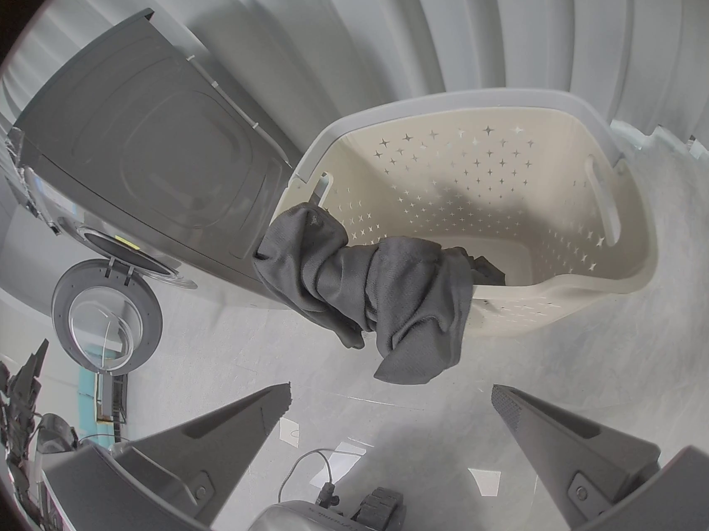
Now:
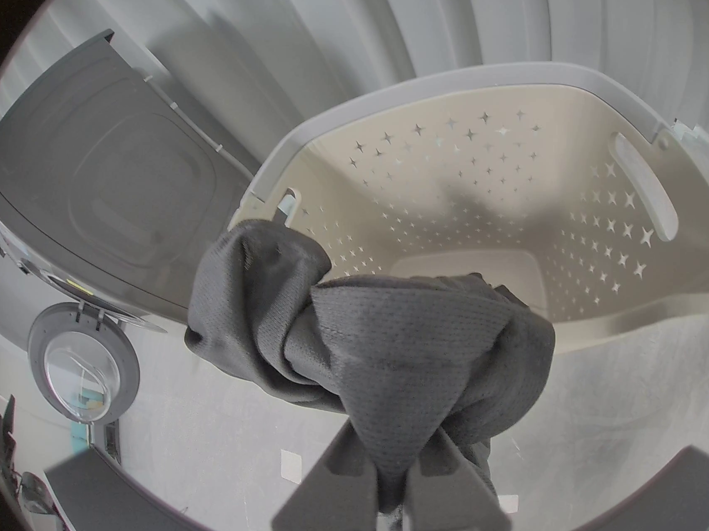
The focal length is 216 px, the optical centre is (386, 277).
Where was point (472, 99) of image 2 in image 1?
[479, 115]
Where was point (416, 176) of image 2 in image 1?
[429, 170]
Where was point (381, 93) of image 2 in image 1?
[407, 102]
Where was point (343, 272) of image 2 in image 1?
[362, 243]
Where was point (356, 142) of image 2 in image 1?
[382, 139]
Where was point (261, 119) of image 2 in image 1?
[293, 100]
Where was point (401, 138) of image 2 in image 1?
[419, 140]
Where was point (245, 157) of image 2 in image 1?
[278, 134]
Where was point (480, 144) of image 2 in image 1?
[483, 151]
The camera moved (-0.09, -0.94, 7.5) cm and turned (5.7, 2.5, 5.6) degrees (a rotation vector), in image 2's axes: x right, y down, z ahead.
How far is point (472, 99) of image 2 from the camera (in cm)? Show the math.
Same point in image 1: (479, 115)
Lens distortion: too large to triangulate
Depth ~ 18.3 cm
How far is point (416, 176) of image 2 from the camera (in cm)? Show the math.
Same point in image 1: (429, 170)
Lens distortion: too large to triangulate
Depth ~ 29.9 cm
